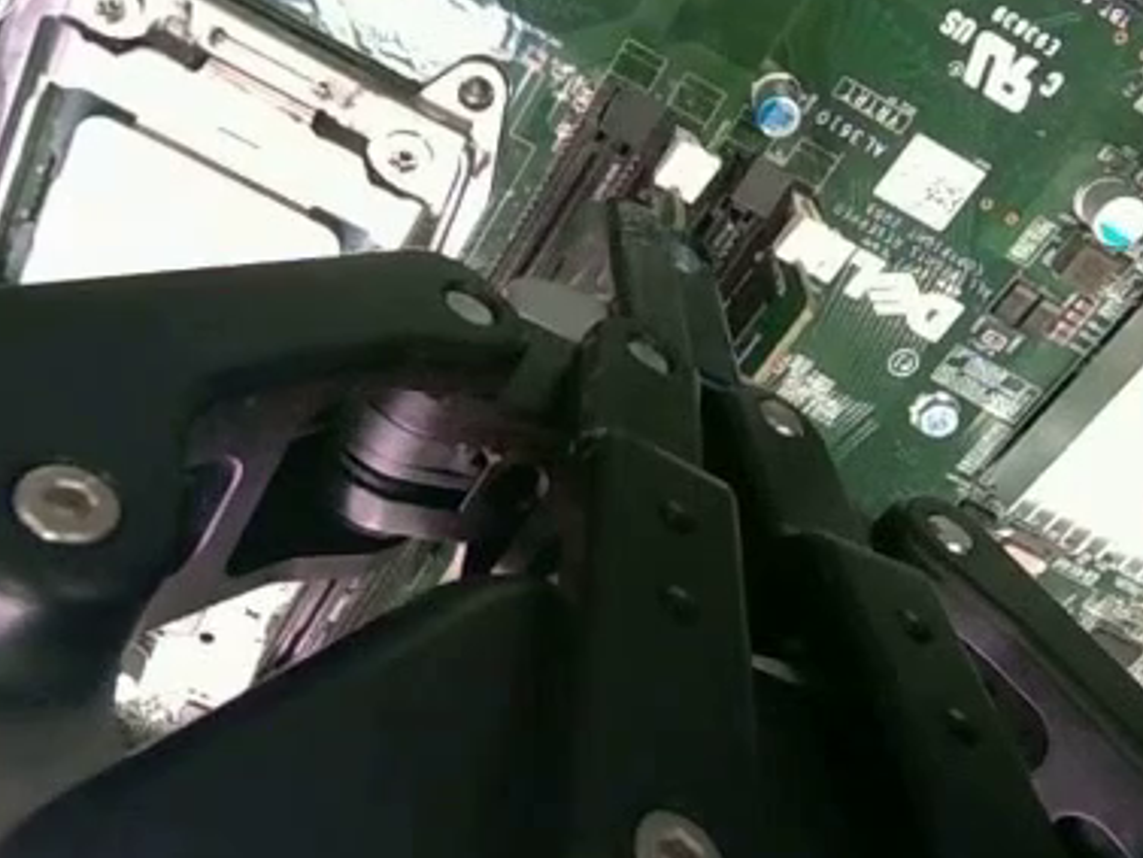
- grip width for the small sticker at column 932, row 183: 13 mm
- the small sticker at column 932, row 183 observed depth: 182 mm
